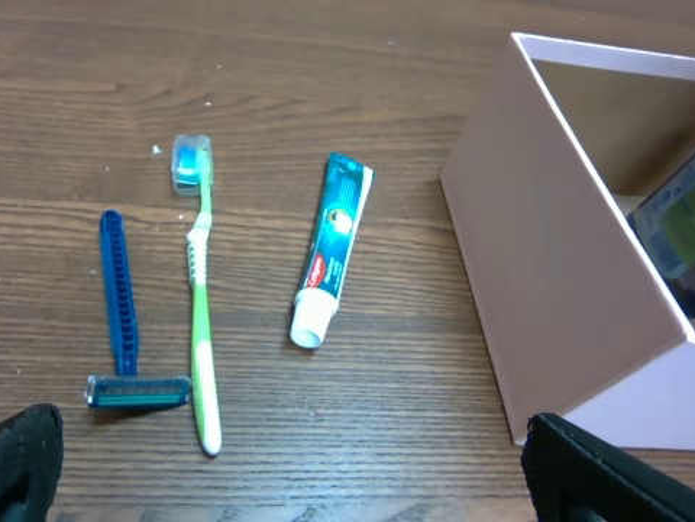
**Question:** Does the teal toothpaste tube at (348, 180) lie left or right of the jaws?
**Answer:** right

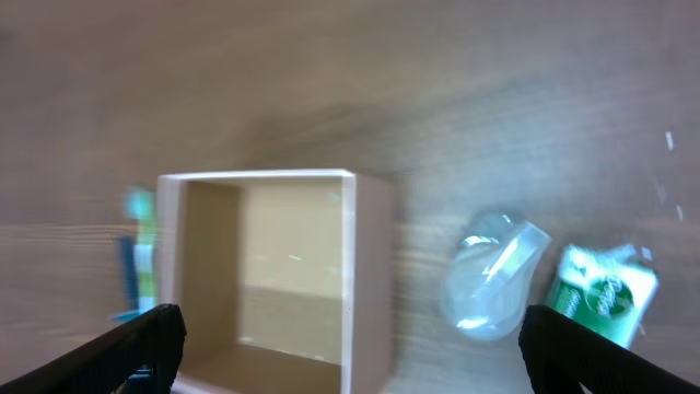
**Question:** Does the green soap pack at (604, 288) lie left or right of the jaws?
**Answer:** right

